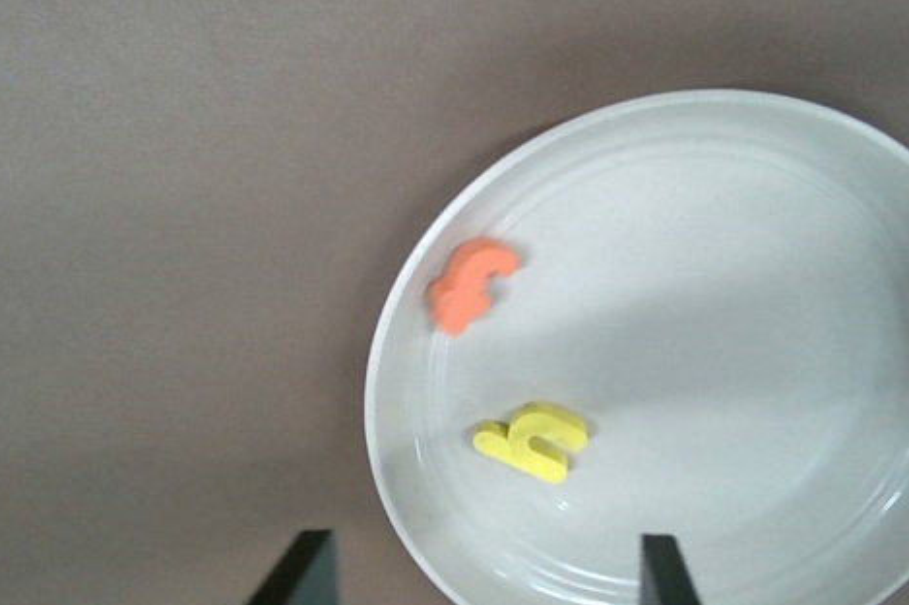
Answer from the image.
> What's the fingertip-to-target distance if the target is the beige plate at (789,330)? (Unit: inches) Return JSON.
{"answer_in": 5.1}
